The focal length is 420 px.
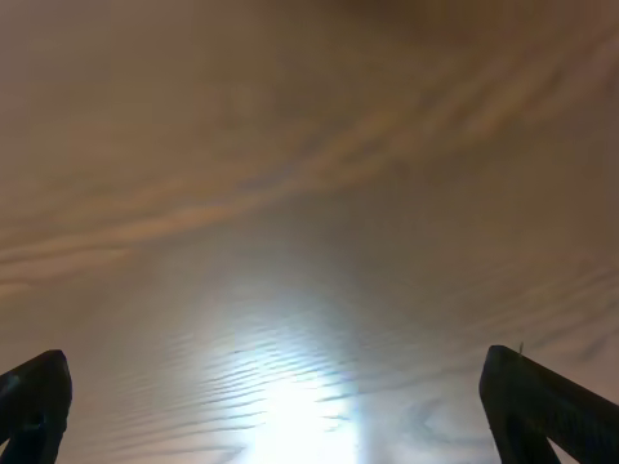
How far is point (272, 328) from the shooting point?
333mm

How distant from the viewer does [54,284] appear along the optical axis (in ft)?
1.120

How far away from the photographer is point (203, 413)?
34.3 cm

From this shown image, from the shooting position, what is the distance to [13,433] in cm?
7.2

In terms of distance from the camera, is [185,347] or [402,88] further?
[185,347]

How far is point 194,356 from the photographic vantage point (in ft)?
1.113

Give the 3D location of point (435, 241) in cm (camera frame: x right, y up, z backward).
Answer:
(9.3, -0.7, -32.0)

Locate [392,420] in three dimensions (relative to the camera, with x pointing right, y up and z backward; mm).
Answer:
(64, -148, -334)

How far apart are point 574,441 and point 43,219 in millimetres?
382

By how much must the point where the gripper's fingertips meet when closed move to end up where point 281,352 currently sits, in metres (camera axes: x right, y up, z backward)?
(-0.014, -0.062, -0.240)

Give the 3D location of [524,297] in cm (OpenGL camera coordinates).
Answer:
(15.6, -4.8, -32.0)

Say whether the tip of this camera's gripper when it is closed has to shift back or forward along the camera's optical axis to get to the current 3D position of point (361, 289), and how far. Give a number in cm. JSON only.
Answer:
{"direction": "forward", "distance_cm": 23.2}

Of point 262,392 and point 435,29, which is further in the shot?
point 262,392

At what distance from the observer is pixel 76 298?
0.341 meters

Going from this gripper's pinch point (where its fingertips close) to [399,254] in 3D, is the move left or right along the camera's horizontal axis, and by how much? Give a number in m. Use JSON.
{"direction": "right", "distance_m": 0.075}

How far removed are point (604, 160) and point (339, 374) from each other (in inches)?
9.64

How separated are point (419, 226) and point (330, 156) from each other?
84mm

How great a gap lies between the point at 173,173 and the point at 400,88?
7.30 inches

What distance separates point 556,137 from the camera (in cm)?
31.0

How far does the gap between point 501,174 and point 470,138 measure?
0.034 meters

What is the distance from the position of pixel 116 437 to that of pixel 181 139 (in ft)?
0.860

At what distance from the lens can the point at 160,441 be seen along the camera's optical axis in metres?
0.347

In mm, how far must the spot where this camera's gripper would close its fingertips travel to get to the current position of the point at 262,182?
243

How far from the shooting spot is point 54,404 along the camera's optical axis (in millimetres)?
85
